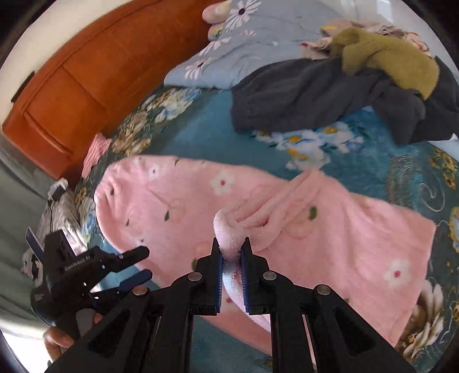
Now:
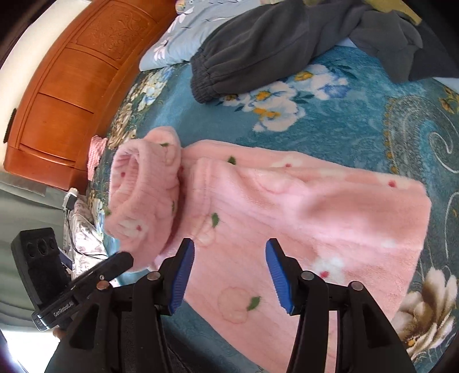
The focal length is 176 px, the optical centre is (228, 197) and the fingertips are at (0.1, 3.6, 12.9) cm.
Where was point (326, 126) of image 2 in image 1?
[346, 173]
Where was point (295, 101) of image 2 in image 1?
[323, 149]
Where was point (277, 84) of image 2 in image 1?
[308, 132]
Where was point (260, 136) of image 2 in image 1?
[292, 173]
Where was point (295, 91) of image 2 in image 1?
[323, 141]
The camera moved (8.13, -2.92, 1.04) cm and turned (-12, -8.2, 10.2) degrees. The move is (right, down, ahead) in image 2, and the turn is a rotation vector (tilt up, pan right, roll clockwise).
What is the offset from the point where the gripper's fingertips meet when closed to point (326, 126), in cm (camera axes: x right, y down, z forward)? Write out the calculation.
Same point in image 1: (346, 173)
Lens distortion: too large to triangulate
Depth: about 17.3 cm
Right of the camera: about 11.7 cm
Down from the camera: about -8.4 cm
From the fingertips = (right, down, depth) - fingertips = (11.7, -8.4, 17.3) - (0.1, 3.6, 12.9) = (11.6, -12.0, 4.4) cm
Between the fingers? no
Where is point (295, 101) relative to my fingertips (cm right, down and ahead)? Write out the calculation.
Same point in image 1: (323, 149)
Lens distortion: too large to triangulate
Depth: about 20.2 cm
Right of the camera: about 9.2 cm
Down from the camera: about -13.1 cm
From the fingertips = (right, down, depth) - fingertips = (9.2, -13.1, 20.2) - (0.1, 3.6, 12.9) = (9.1, -16.7, 7.3) cm
Between the fingers? no
